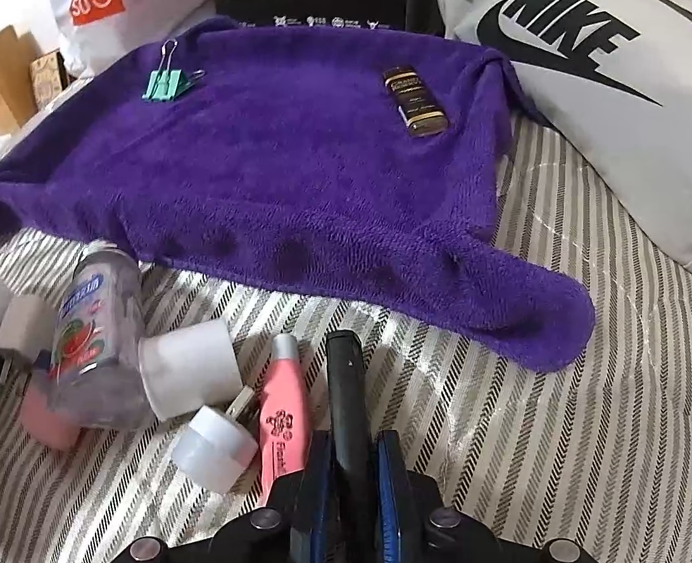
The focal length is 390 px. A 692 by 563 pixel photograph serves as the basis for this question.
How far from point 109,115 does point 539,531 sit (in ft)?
1.315

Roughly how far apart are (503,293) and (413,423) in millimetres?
53

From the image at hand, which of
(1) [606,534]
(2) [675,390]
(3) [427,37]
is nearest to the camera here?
(1) [606,534]

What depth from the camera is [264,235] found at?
0.133 meters

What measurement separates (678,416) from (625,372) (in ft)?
0.116

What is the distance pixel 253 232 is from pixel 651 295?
0.185 meters

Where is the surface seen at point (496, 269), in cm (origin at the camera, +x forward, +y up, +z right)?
(11.0, 0.5, 4.5)

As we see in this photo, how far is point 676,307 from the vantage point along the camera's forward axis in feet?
0.478

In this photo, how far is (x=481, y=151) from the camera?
153 millimetres

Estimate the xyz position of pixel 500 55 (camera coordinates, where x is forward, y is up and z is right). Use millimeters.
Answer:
(208, 151, 97)

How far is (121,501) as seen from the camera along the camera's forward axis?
10.9 cm

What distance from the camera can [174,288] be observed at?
0.538 ft

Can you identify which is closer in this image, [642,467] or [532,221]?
[642,467]

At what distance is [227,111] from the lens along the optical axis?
0.244m

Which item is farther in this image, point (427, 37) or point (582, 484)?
point (427, 37)

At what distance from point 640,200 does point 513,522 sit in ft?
0.590

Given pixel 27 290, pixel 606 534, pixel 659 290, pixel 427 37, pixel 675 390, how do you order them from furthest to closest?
1. pixel 427 37
2. pixel 27 290
3. pixel 659 290
4. pixel 675 390
5. pixel 606 534

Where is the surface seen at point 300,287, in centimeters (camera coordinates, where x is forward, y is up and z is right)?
(15.3, -0.2, -1.8)

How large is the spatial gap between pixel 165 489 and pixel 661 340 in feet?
0.716

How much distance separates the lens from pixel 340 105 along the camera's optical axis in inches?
9.30

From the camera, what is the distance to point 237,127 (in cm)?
23.0

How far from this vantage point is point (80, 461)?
118 millimetres

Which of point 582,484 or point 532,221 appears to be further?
point 532,221
